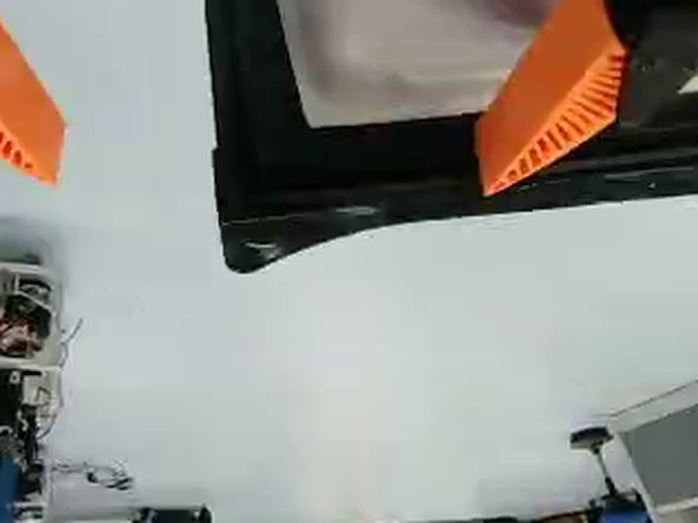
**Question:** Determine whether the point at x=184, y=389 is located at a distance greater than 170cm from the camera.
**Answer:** Yes

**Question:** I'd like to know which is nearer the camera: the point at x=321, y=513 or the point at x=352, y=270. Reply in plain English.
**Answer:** In the depth comparison of the point at x=321, y=513 and the point at x=352, y=270, the closer one is the point at x=352, y=270.

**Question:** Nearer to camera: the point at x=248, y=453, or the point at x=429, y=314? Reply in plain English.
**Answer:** Between the point at x=248, y=453 and the point at x=429, y=314, the one that comes first in depth is the point at x=429, y=314.

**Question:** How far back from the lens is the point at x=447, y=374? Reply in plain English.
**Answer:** The depth of the point at x=447, y=374 is 274cm.

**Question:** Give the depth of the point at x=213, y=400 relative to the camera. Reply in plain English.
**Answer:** The camera sees the point at x=213, y=400 at a depth of 248cm.

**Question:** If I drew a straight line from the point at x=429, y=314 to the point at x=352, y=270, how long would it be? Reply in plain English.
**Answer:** As the crow flies, the point at x=429, y=314 to the point at x=352, y=270 is 51cm.

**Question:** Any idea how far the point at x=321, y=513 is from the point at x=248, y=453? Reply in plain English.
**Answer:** The vector from the point at x=321, y=513 to the point at x=248, y=453 has a length of 288cm.

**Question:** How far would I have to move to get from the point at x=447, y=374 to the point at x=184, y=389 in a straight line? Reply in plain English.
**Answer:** The 3D distance between the point at x=447, y=374 and the point at x=184, y=389 comes to 131cm.

